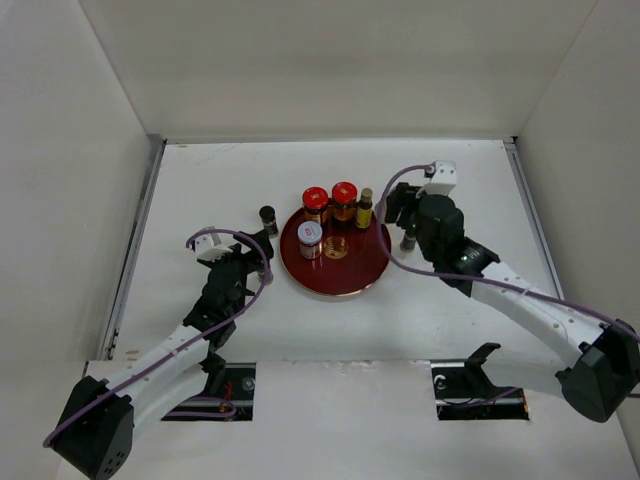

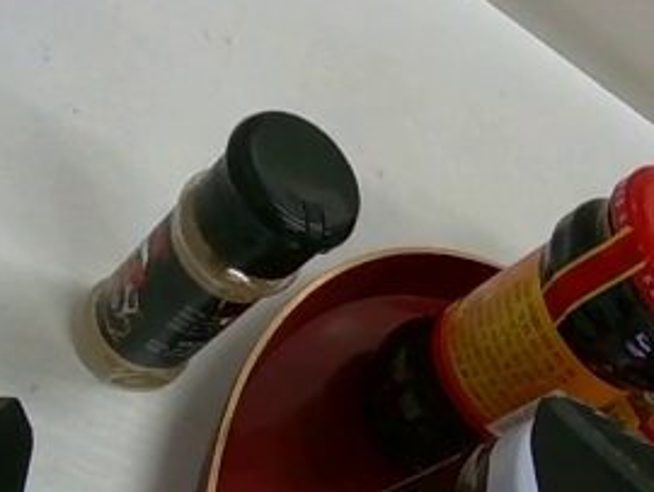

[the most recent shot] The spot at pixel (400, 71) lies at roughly 504 mm from the camera.
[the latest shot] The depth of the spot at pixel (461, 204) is 479 mm.
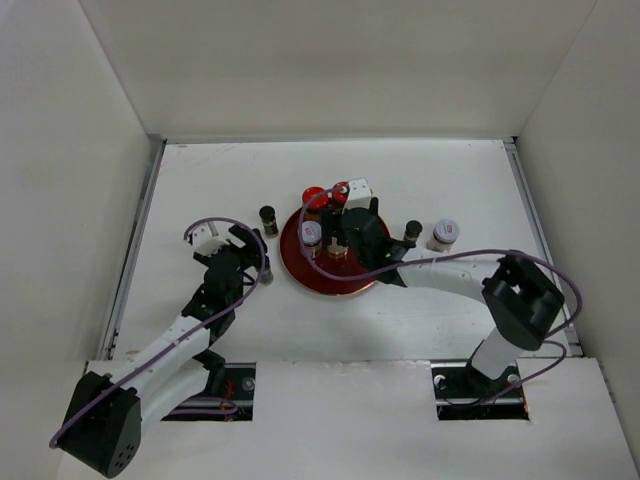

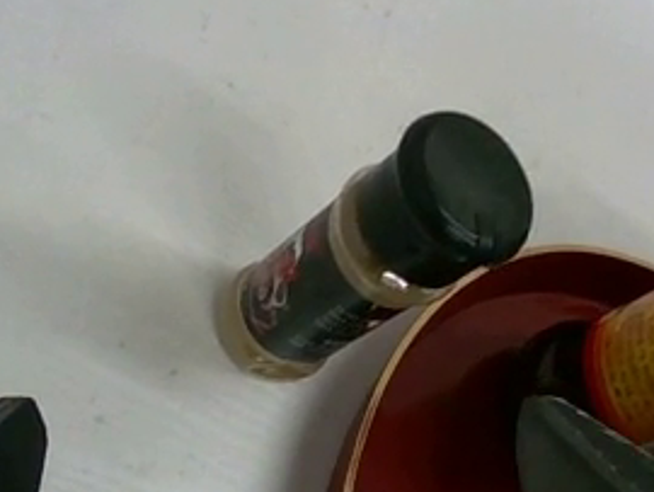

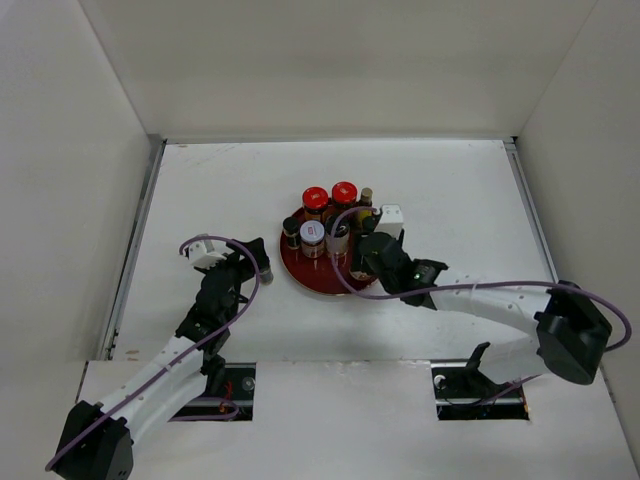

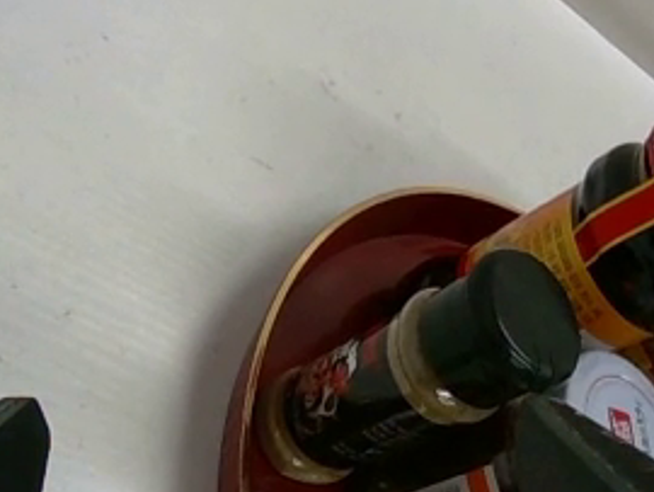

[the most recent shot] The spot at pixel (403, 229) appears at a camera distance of 398 mm.
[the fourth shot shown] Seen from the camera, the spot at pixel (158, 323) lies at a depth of 289 mm.
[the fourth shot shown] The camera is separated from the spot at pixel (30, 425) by 145 mm.
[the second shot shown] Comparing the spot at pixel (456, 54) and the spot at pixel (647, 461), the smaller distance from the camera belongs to the spot at pixel (647, 461).
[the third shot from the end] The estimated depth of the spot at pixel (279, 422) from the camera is 298 mm.
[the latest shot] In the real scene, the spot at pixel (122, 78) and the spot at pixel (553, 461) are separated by 260 mm, point to point.
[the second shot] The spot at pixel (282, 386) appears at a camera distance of 343 mm.
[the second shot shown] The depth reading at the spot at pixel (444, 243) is 453 mm.
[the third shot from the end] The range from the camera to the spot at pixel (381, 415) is 316 mm.
